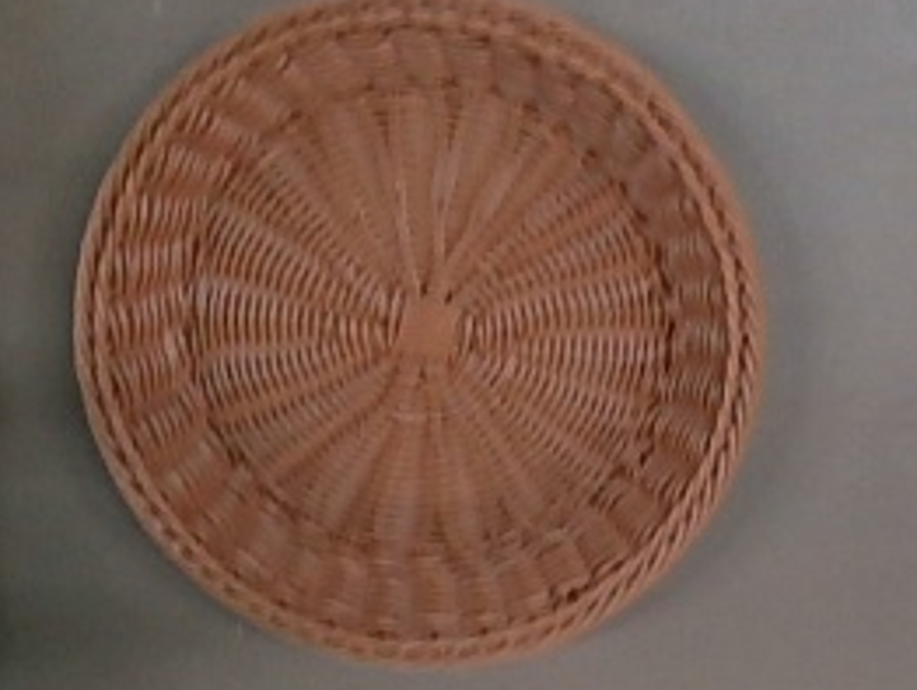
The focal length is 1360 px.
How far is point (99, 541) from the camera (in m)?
0.652
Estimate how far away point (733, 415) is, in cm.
59.3
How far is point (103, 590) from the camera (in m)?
0.659
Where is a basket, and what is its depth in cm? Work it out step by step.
Position in the image: (421, 313)
Edge pixels: (75, 323), (764, 323)
Span in the image = 764 − 75 = 689 px
Physical span ≈ 29.2 cm
Depth = focal length × physical span ÷ span in the image = 1360 × 29.2 ÷ 689 = 57.6 cm
